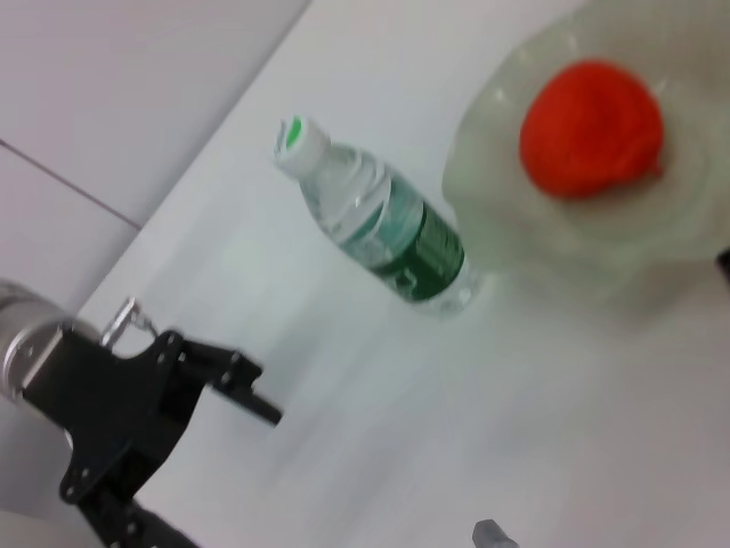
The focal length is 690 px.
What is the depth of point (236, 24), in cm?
79.7
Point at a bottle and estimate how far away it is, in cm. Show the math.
Pixel: (381, 223)
Opposite edges: (341, 249), (405, 178)
Size in pixels = sqrt((405 - 341)^2 + (249 - 178)^2) = 96 px
True size ≈ 5.9 cm
Distance from the camera = focal length * true size / size in pixels = 690 * 5.9 / 96 = 42.4 cm
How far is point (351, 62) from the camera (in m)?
0.718
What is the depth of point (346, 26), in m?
0.756
